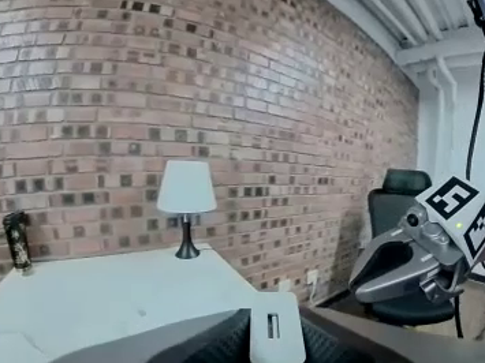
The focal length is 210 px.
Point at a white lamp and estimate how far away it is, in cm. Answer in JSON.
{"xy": [186, 187], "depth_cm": 66.0}
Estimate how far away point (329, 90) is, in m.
1.18
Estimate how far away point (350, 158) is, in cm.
141.1
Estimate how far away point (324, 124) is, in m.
1.20
